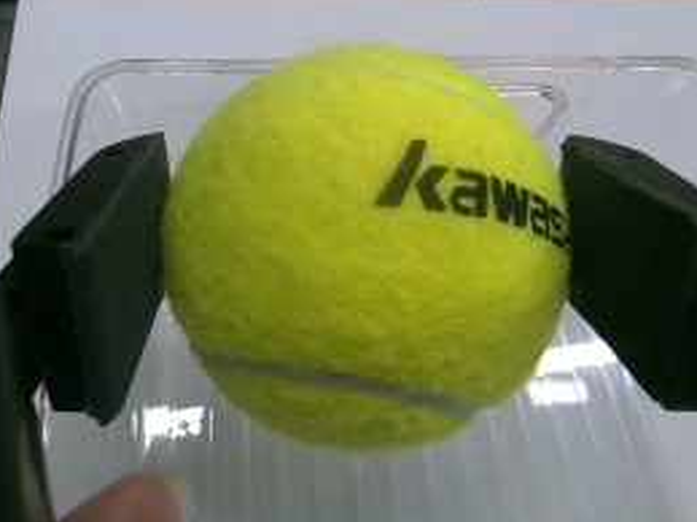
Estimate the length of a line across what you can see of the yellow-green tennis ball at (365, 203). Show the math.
Physical size ≈ 5.4 cm
Endpoints: (365, 47), (365, 450)
Size in pixels = 450 - 47 = 403 px
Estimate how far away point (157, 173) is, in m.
0.096
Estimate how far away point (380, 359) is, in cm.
6.5
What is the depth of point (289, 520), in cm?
15.6
